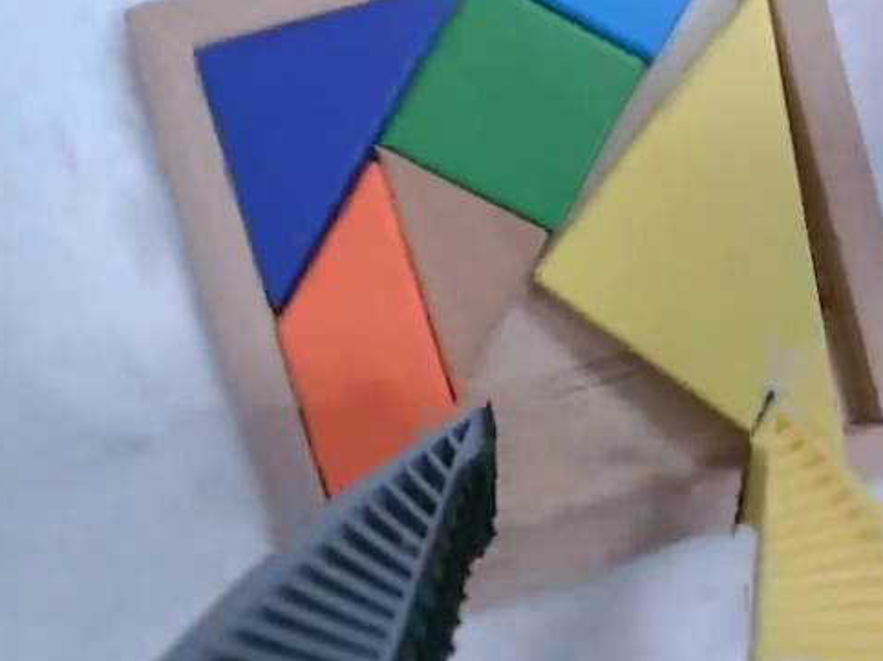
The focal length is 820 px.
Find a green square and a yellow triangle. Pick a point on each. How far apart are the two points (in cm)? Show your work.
Green square: pixel (510, 108), depth ~ 15.2 cm
Yellow triangle: pixel (684, 258), depth ~ 15.6 cm
Offset across the image ~ 4.3 cm
Depth offset = 15.6 - 15.2 = 0.4 cm
Total distance = sqrt(offset across the image**2 + depth offset**2) = sqrt(4.3**2 + 0.4**2) = 4.3 cm
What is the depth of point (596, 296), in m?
0.153
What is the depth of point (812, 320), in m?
0.159
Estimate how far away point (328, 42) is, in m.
0.149
